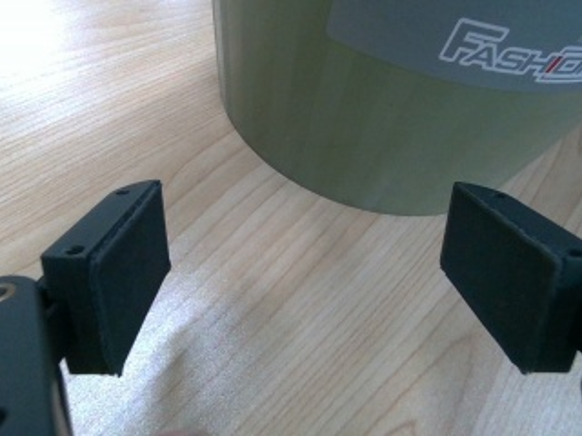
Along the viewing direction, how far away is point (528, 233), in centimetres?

8.1 cm.

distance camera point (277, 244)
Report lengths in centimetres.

15.3 cm.

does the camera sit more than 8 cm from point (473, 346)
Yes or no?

Yes.

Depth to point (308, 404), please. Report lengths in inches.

4.9 in.

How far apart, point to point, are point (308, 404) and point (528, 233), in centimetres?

8.2 cm.

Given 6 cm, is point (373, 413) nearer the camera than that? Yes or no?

No.

